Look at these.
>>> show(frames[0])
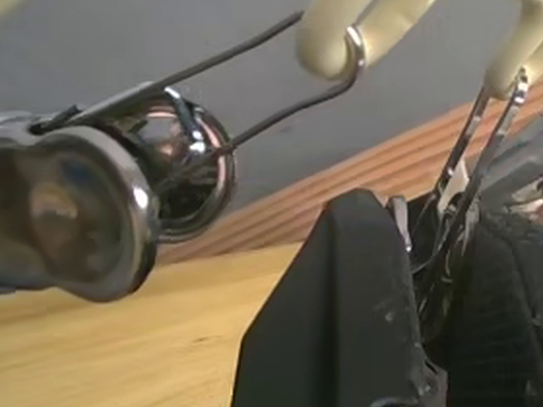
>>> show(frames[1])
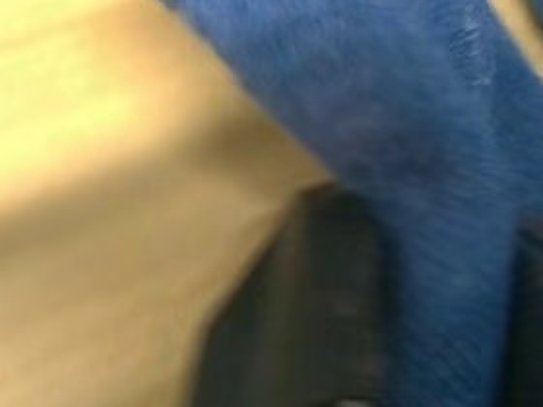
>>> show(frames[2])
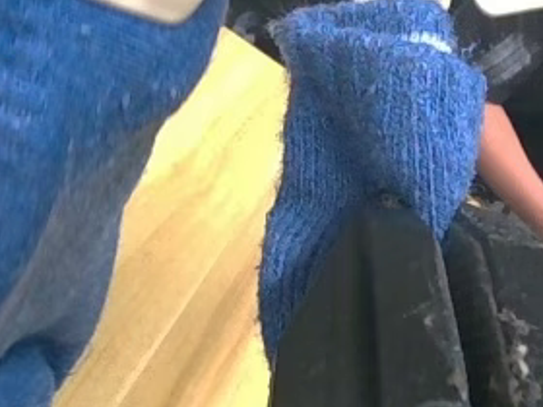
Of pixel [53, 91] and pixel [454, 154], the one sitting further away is pixel [53, 91].
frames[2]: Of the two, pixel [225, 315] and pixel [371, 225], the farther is pixel [225, 315].
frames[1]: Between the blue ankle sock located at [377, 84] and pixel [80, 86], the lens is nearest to the blue ankle sock located at [377, 84].
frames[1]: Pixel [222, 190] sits 0.113 m from the camera.
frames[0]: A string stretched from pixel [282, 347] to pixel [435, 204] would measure 0.034 m.
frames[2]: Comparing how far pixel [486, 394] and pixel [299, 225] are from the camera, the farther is pixel [299, 225].
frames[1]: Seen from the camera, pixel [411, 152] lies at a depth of 0.073 m.
